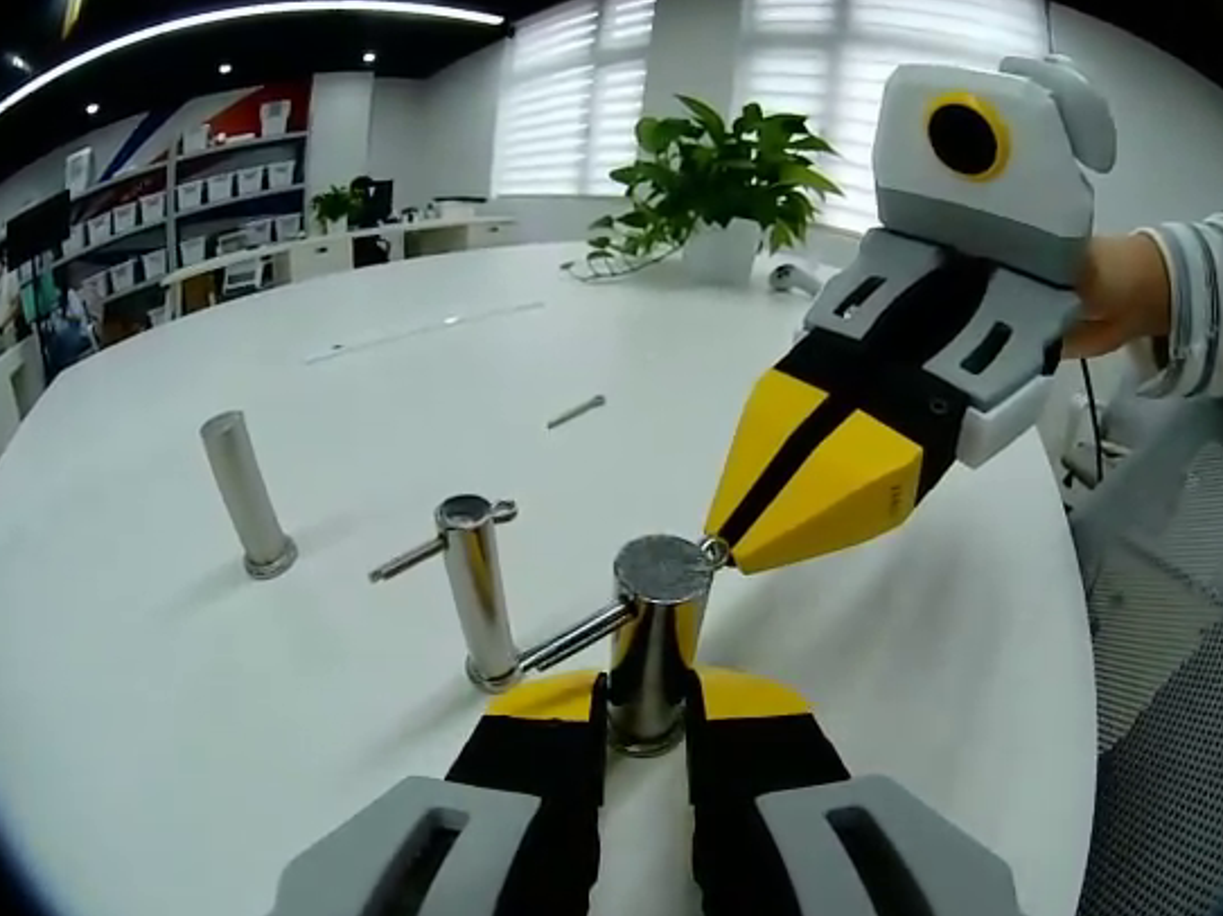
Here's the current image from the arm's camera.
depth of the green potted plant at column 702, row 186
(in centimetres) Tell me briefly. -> 70.5 cm from the camera.
